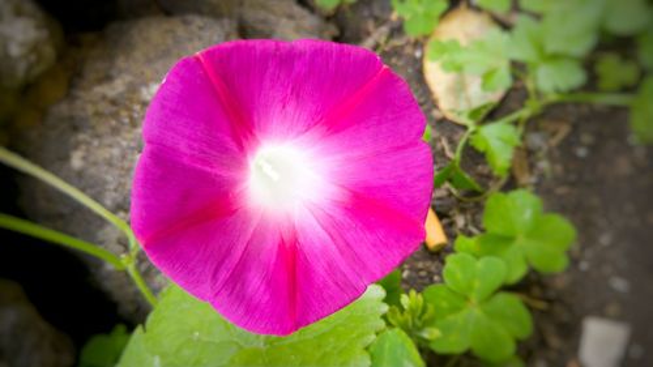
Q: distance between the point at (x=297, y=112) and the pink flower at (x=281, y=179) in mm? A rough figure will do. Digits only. 19
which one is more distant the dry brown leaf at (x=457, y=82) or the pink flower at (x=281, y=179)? dry brown leaf
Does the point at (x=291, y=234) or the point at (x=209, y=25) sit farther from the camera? point at (x=209, y=25)
